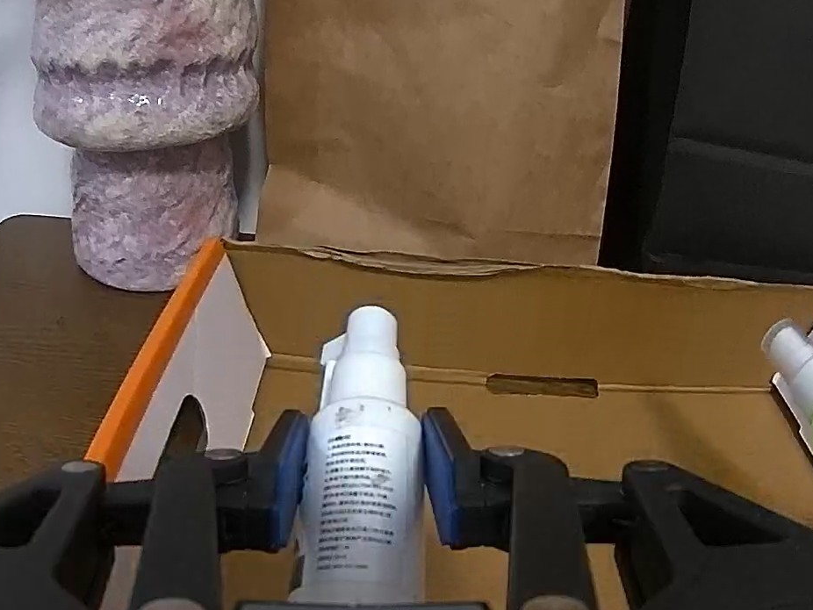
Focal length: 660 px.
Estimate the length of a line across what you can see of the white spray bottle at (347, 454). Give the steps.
Physical size ≈ 2.4 cm
Endpoints: (307, 453), (421, 457)
Apparent size = sqrt((421 - 307)^2 + (457 - 453)^2) = 114 px
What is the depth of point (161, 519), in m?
0.079
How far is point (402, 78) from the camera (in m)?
0.349
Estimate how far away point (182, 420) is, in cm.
22.1
